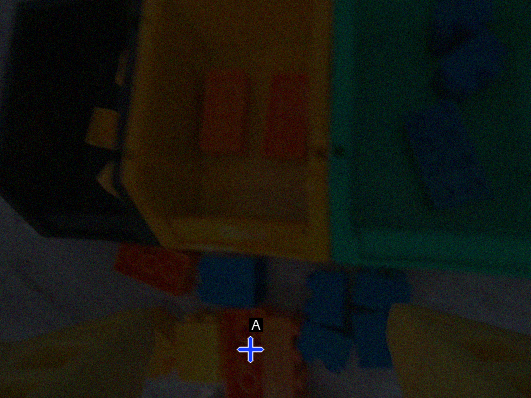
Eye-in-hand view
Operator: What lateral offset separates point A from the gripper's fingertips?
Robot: It comes to 0.012 meters to the left.
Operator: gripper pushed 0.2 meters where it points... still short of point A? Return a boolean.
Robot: false
